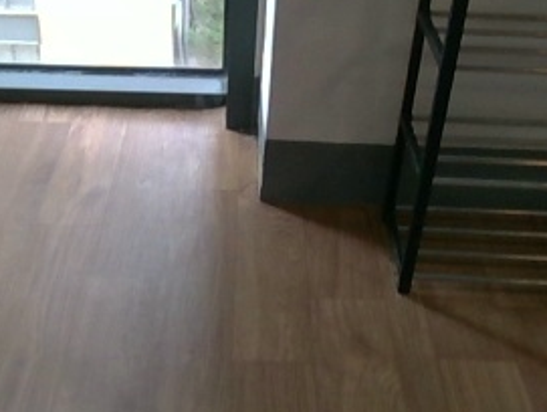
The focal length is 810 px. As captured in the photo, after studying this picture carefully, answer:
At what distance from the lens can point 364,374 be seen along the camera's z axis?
843mm

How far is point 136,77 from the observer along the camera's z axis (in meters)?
1.42

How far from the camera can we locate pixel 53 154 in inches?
47.47

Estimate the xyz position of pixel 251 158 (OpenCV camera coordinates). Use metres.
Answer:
(-0.035, -0.072, 1.225)

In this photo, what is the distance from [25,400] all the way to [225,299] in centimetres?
25.5

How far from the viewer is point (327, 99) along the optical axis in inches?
41.90

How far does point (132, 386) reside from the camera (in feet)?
2.67

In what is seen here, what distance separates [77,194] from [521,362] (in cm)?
61.7

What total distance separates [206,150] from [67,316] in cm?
41.9

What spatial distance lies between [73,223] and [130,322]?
220 mm

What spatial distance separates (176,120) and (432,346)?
2.031 ft

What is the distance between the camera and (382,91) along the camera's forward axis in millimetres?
1061

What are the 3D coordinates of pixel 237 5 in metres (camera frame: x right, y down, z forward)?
(-0.055, -0.298, 1.195)

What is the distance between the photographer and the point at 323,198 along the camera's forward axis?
1.13 meters

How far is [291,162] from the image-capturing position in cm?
110.8

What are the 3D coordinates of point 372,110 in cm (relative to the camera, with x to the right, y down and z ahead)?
(12.8, -12.6, 107.4)

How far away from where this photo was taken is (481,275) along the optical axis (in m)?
0.99

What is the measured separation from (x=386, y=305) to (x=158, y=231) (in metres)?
0.31
